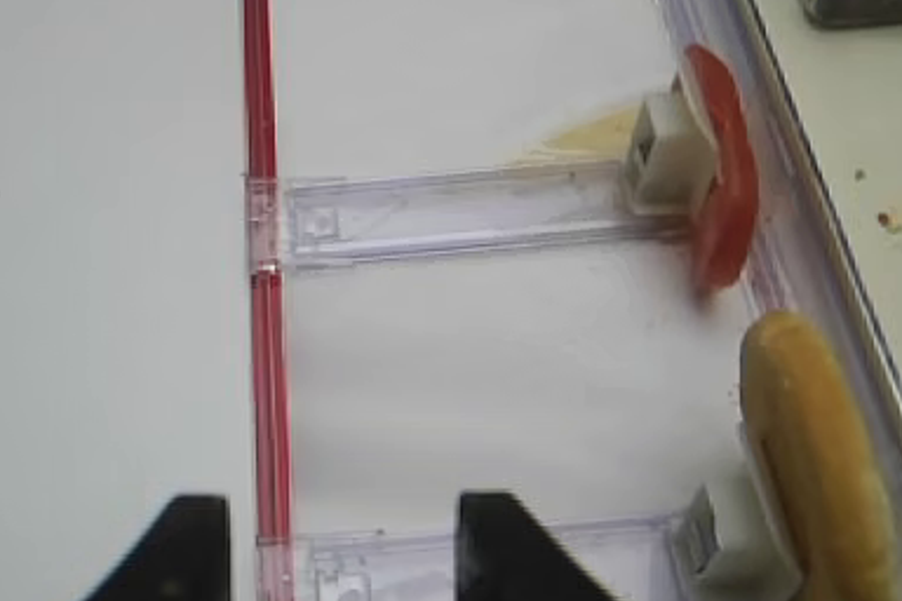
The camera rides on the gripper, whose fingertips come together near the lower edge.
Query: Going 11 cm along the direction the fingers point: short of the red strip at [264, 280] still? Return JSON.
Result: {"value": true}
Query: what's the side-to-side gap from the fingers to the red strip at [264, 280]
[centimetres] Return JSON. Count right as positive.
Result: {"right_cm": -2.3}
